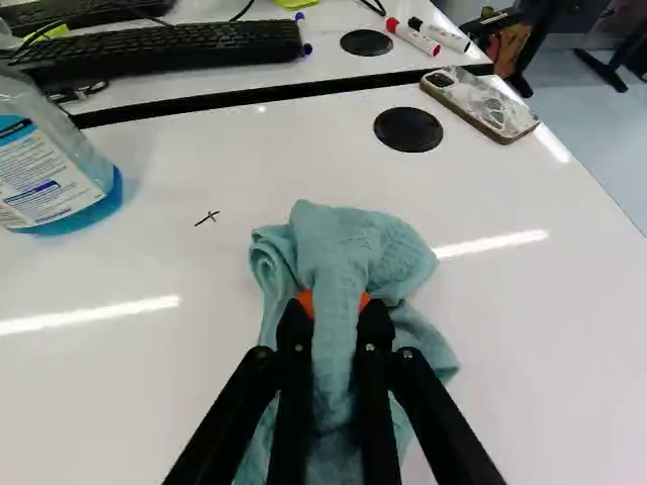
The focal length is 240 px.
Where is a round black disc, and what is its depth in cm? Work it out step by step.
Location: (408, 130)
Opposite edges: (373, 130), (443, 130)
Apparent size = 443 - 373 = 70 px
Actual size: about 9.1 cm
Distance from the camera = focal length * actual size / apparent size = 240 * 9.1 / 70 = 31.2 cm
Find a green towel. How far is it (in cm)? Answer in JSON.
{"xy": [348, 248], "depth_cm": 14.8}
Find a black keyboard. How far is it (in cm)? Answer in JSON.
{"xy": [162, 51], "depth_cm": 33.7}
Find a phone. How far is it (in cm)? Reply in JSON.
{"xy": [480, 103], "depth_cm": 32.6}
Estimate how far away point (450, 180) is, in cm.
27.5
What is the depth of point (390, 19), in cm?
41.7
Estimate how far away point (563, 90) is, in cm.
174.0
